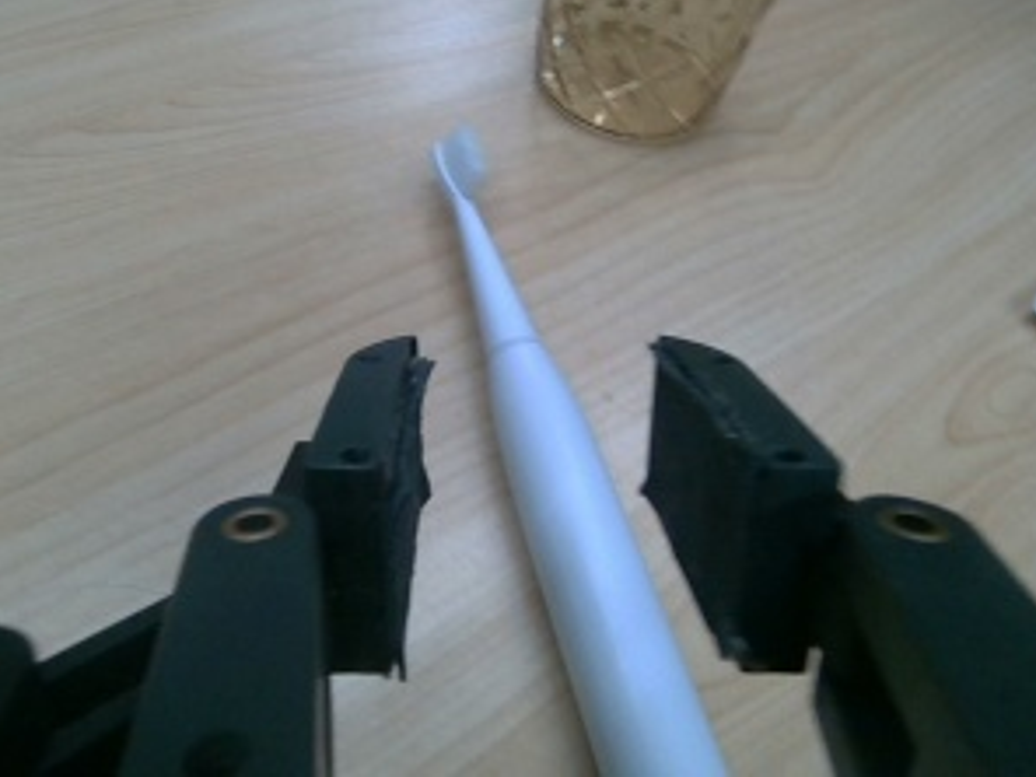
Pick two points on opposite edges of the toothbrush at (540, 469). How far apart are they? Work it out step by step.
Actual span ≈ 2.3 cm
Opposite edges: (508, 482), (597, 448)
Span in pixels = √((597 - 508)² + (482 - 448)²) = 95 px
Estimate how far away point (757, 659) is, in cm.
7.9
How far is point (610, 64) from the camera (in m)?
0.248
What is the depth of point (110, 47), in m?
0.273
